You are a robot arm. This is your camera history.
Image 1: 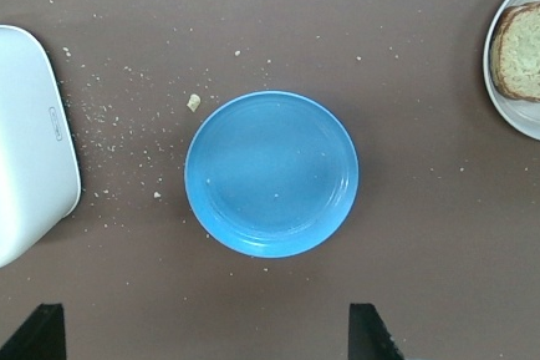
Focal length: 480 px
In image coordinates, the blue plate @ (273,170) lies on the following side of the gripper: right.
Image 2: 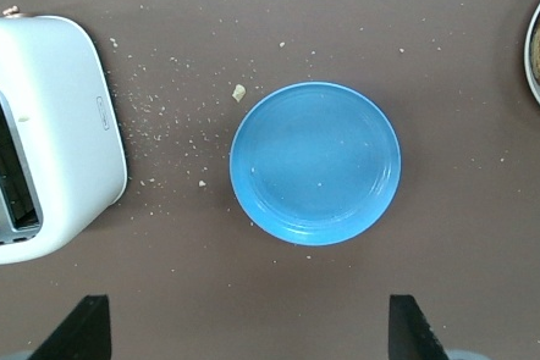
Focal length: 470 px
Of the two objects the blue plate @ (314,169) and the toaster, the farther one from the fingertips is the blue plate.
